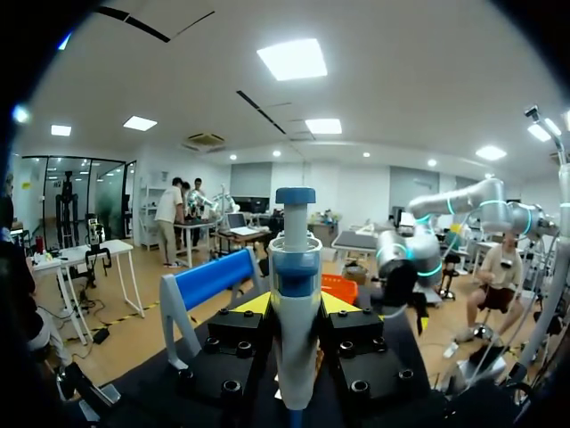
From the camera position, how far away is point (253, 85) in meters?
1.852

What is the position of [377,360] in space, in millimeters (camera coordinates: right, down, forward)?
(29, 49, 49)

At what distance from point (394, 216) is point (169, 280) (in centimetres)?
553.8

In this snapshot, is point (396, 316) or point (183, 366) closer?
point (183, 366)

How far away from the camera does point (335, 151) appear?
14.233 feet

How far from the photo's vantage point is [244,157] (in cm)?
523.8

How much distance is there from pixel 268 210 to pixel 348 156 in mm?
3004

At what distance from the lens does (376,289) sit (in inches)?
34.48

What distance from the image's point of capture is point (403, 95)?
1.693m

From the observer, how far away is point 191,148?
4.135 meters

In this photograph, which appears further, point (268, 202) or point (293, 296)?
point (268, 202)

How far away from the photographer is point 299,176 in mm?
5603

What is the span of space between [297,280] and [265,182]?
6.035 meters

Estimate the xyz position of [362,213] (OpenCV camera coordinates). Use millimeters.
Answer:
(1944, -277, 5145)

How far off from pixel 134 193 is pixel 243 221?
3.386m

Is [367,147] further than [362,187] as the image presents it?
No

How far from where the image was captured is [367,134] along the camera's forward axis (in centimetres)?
324.3
